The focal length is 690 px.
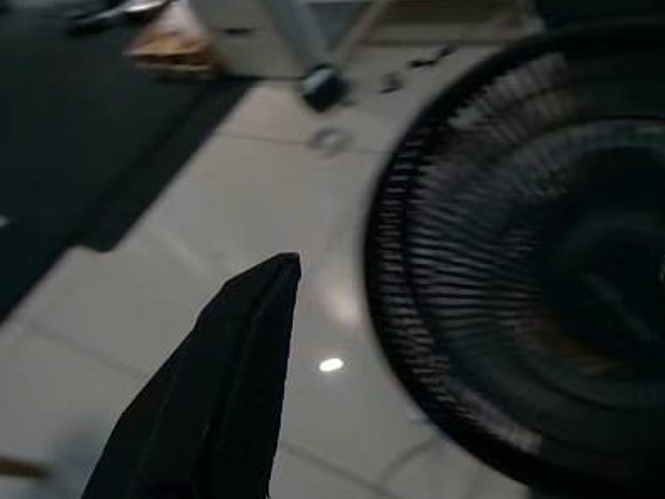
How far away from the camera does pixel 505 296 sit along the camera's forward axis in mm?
429

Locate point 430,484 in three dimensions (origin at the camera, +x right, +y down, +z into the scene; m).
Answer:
(0.127, 0.298, 0.902)

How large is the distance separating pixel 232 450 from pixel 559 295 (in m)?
0.36

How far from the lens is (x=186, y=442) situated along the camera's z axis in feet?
0.25

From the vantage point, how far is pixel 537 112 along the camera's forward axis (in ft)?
1.21

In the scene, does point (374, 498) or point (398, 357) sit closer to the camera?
point (398, 357)

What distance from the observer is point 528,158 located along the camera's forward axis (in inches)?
15.16

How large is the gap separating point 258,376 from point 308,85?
140.7 centimetres

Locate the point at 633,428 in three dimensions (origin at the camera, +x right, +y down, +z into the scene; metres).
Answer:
(0.186, 0.111, 0.419)

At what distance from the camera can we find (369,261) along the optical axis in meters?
0.42

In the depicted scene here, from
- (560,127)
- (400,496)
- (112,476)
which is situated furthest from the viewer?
(400,496)

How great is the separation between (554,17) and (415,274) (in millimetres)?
777

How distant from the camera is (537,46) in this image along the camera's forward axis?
0.35 meters

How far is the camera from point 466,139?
387 mm

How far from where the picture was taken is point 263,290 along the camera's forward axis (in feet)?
0.32

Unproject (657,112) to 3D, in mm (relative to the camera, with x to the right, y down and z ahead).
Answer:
(171, -72, 344)

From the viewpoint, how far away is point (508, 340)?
1.439 feet

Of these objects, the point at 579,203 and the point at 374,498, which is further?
the point at 374,498

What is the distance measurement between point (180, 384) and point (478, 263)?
35.8 centimetres

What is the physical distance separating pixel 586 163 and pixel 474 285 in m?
0.10

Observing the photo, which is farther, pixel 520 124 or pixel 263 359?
pixel 520 124

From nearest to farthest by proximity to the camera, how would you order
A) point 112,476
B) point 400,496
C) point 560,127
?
point 112,476, point 560,127, point 400,496
